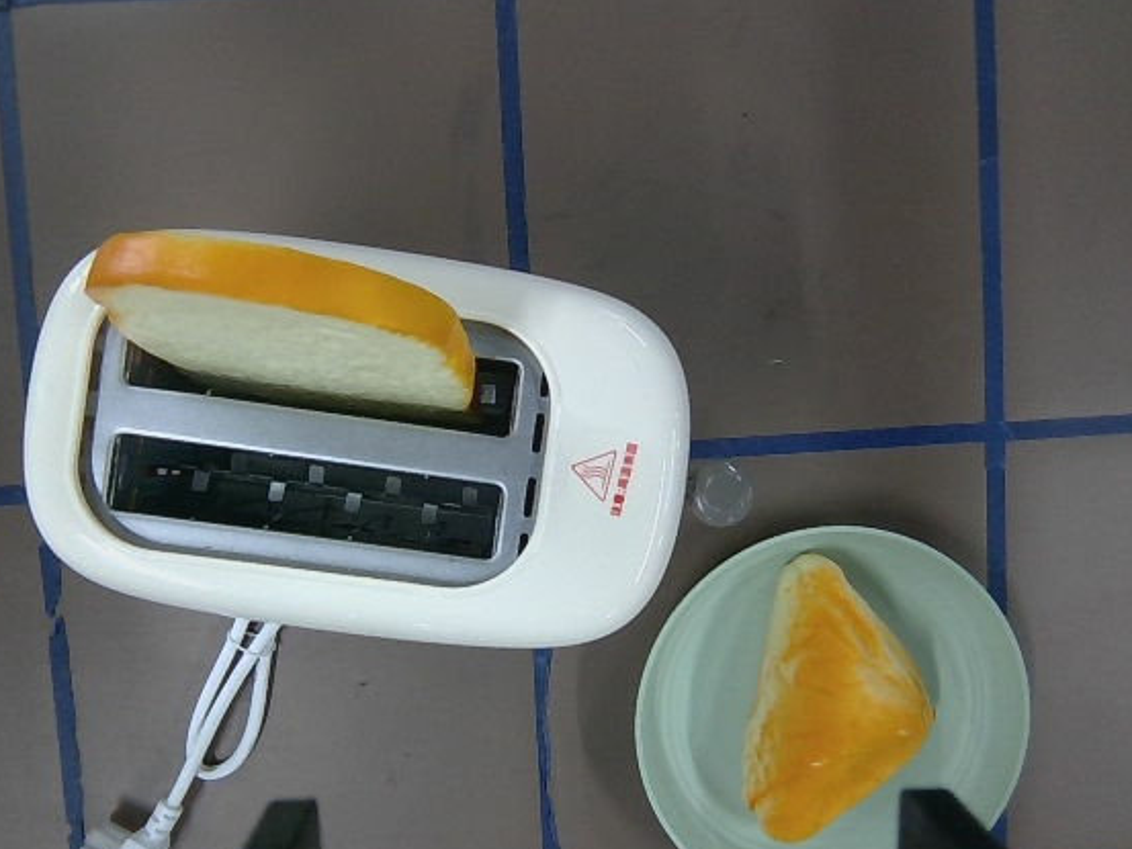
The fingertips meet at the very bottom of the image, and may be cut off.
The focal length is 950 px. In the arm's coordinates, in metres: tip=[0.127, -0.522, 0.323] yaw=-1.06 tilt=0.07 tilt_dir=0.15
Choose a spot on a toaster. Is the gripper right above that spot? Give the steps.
Toaster: pixel (512, 522)
Spot straight below the gripper: (559, 632)
Error right in the image ≈ -0.015 m
Error up in the image ≈ 0.037 m
Image right, in the arm's axes = (cos(yaw), sin(yaw)) = (cos(-1.06), sin(-1.06)) = (0.489, -0.872)
Image up, in the arm's axes = (-sin(yaw), cos(yaw)) = (0.872, 0.489)
Move = error right × image right + error up × image up = -0.015 × (0.489, -0.872) + 0.037 × (0.872, 0.489) = (0.025, 0.031) m
Target = tip + move = (0.127, -0.522) + (0.025, 0.031) = (0.152, -0.491) m
Distance to move = √(0.025² + 0.031²) = 0.040 m
Lined up (within 0.02 m)? 0.040 ≥ 0.02, so no
